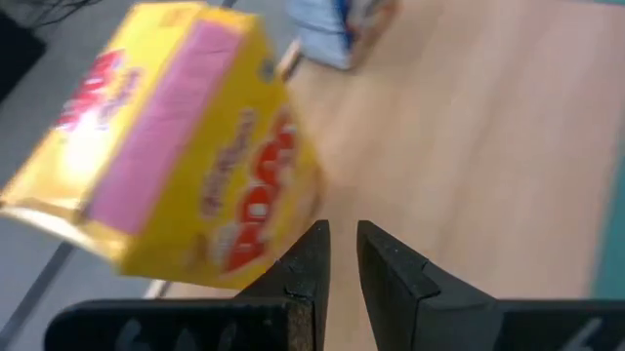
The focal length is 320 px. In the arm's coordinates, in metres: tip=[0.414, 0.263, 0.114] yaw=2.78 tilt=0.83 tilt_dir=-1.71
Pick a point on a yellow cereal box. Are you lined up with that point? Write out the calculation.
Yellow cereal box: at (168, 176)
Going straight down, the gripper lands at: (364, 269)
Offset right in the image ≈ -0.034 m
Offset up in the image ≈ 0.002 m
Image right, in the arm's axes = (cos(yaw), sin(yaw)) = (cos(2.78), sin(2.78)) = (-0.935, 0.354)
Image up, in the arm's axes = (-sin(yaw), cos(yaw)) = (-0.354, -0.935)
Move = offset right × image right + offset up × image up = -0.034 × (-0.935, 0.354) + 0.002 × (-0.354, -0.935) = (0.031, -0.014) m
Target = tip + move = (0.414, 0.263) + (0.031, -0.014) = (0.445, 0.249) m
Length of the move = √(0.031² + (-0.014)²) = 0.034 m
Lined up (within 0.02 m)? 0.034 ≥ 0.02, so no
